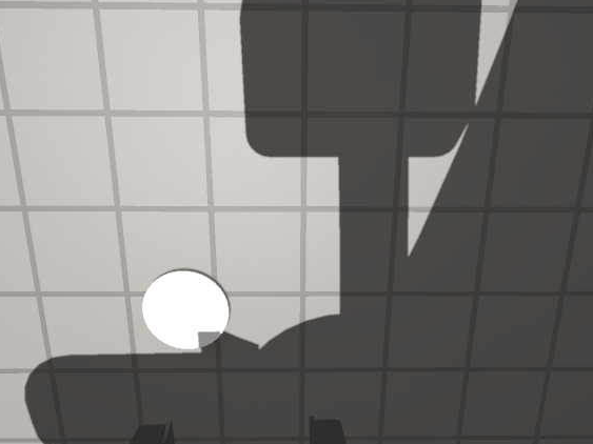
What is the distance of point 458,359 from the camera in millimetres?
136

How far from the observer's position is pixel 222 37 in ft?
0.368

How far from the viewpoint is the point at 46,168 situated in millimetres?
120

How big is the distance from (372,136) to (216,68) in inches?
1.65

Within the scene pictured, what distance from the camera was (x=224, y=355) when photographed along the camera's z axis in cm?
13.5

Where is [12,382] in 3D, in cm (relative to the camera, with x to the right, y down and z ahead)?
(-8.4, 4.7, 13.7)

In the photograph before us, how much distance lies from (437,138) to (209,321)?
0.078 m

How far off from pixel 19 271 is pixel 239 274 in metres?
0.060

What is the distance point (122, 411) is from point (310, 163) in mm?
93

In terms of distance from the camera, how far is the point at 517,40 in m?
0.113

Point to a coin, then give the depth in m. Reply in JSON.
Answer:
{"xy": [185, 308], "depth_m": 0.129}

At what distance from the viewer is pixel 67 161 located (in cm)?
12.0

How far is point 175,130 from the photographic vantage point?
0.118 metres

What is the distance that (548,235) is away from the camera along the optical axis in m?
0.126

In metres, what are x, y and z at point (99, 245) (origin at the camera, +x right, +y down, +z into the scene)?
(-0.053, 0.006, 0.126)
